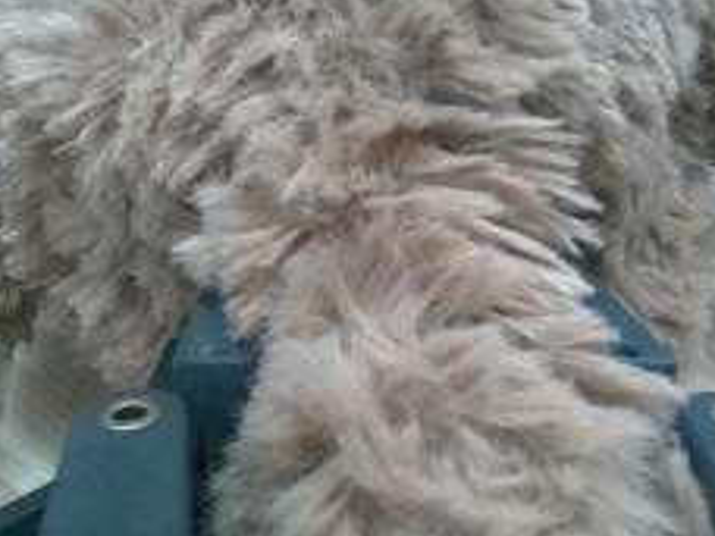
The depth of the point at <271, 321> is 2.9 inches.
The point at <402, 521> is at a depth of 2.4 inches.
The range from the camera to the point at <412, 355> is 2.7 inches.
